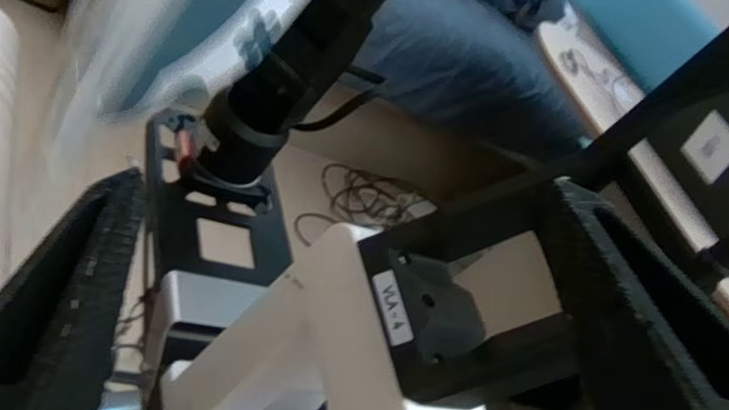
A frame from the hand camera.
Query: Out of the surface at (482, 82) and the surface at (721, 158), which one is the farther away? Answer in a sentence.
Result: The surface at (482, 82) is more distant.
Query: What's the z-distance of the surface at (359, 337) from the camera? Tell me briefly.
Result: Depth: 0.33m.
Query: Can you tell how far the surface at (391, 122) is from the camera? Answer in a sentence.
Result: It's about 1.96m away.
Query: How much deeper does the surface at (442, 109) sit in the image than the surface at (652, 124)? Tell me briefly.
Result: Around 1.55m deeper.
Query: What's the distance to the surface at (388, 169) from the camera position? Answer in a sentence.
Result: The depth is 2.11m.
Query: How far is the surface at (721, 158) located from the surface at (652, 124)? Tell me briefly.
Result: 0.03m
